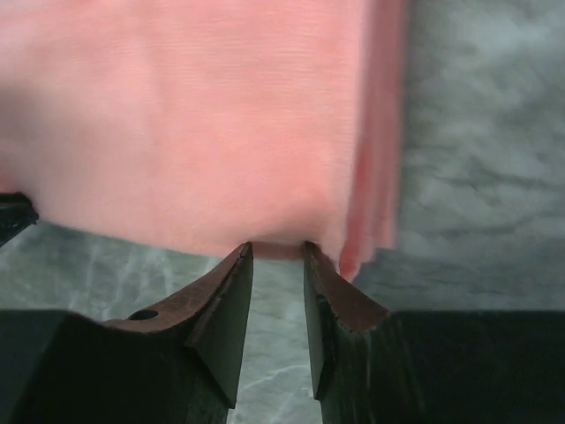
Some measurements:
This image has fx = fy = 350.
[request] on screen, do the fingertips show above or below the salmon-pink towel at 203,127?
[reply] The fingertips appear below the salmon-pink towel at 203,127 in the camera image.
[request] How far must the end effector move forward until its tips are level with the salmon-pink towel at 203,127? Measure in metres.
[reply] 0.043 m from the fingertips.
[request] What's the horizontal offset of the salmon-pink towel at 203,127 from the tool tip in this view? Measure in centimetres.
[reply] Estimate: 3.3 cm left.
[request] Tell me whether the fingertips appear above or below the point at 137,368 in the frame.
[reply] In the frame, the fingertips are above the point at 137,368.
